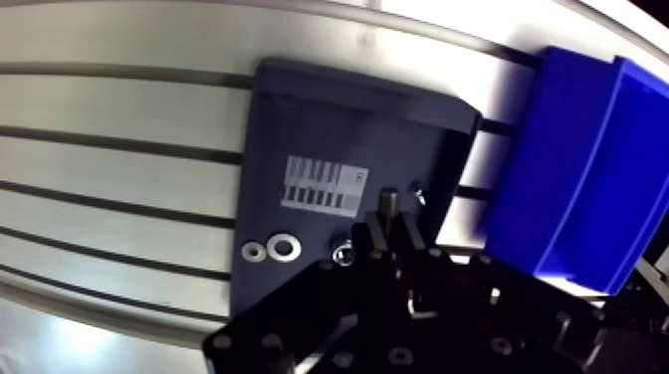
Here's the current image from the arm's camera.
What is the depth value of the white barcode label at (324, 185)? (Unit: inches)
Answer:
9.5 inches
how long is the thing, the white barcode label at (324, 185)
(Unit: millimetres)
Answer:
51 millimetres
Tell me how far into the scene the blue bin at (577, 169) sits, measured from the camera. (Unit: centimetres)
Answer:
17.0 centimetres
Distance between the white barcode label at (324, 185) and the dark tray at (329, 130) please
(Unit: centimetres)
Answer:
3.6 centimetres
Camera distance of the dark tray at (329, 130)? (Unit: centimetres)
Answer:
22.4 centimetres
